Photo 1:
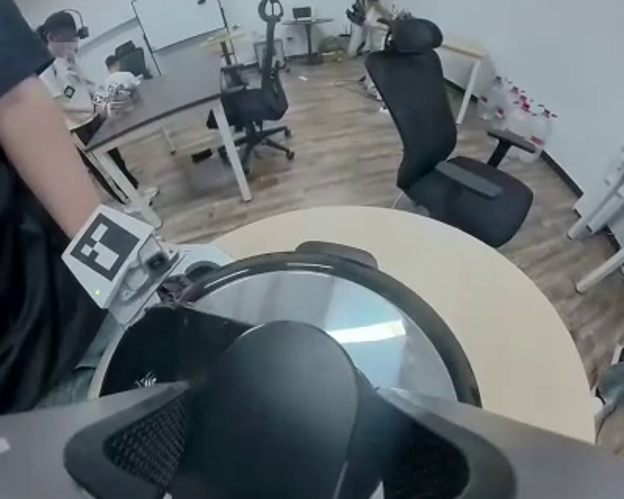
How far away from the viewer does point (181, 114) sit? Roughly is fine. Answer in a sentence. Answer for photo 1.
Point (181, 114) sits 101 centimetres from the camera.
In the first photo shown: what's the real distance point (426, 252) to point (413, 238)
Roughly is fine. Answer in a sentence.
Point (413, 238) lies at a distance from point (426, 252) of about 4 centimetres.
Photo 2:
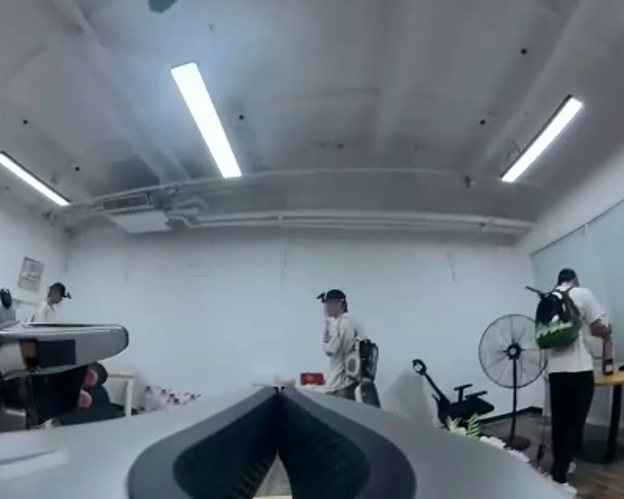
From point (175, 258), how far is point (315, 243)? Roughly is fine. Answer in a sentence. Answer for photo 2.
The straight-line distance between point (175, 258) and point (315, 243) is 221 centimetres.
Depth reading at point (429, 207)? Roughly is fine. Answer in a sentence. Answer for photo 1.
Point (429, 207) is at a depth of 105 centimetres.
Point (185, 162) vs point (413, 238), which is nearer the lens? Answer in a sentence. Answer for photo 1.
Looking at point (185, 162) and point (413, 238), the camera sits closer to point (413, 238).
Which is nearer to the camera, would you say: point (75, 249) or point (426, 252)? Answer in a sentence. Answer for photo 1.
Comparing point (75, 249) with point (426, 252), the nearer to the camera is point (75, 249).
